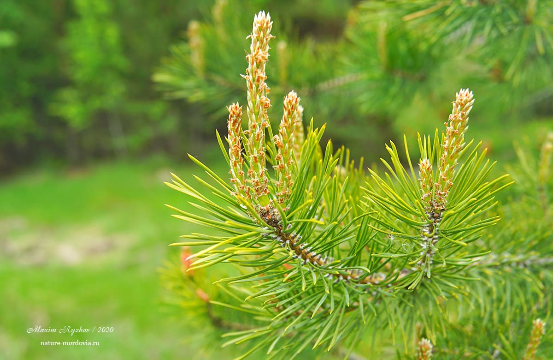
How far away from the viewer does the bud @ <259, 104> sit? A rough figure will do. 23 cm
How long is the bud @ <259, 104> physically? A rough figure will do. 9 cm
